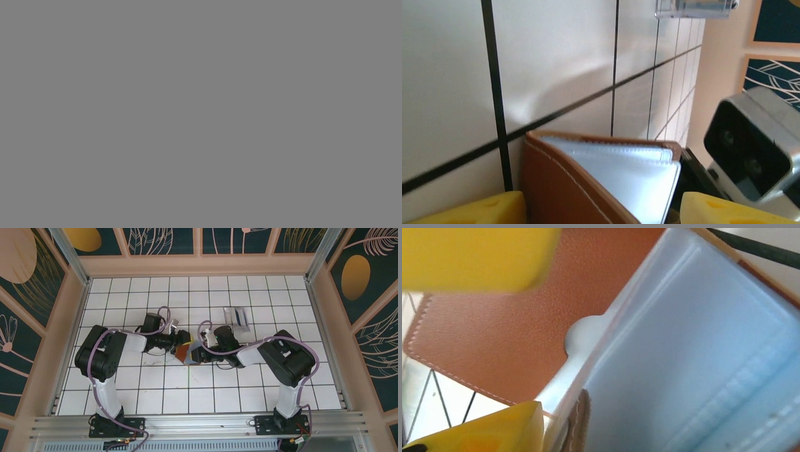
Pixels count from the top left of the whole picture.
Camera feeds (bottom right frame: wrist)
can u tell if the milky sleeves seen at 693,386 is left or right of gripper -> right
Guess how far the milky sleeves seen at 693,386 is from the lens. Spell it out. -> eight centimetres
